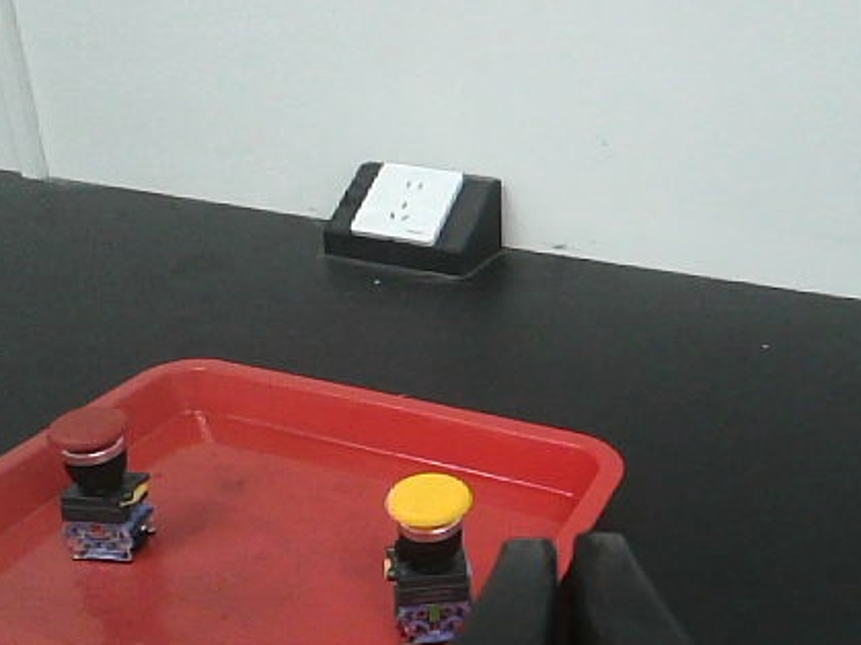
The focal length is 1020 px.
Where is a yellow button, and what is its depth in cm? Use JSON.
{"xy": [428, 502], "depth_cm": 46.0}
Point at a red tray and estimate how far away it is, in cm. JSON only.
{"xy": [249, 617], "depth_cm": 50.1}
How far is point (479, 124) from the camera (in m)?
0.95
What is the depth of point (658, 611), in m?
0.10
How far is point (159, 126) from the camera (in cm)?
109.0
